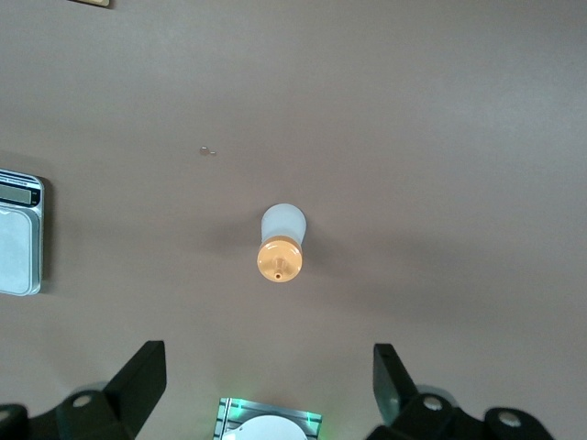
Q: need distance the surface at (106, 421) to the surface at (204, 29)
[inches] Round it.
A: 21 inches
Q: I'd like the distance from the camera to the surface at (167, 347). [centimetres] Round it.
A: 64 centimetres
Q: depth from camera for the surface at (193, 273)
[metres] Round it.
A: 0.60 metres
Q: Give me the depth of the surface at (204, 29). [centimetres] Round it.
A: 50 centimetres
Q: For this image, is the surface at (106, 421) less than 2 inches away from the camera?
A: no
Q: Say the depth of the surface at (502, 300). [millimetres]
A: 600 millimetres
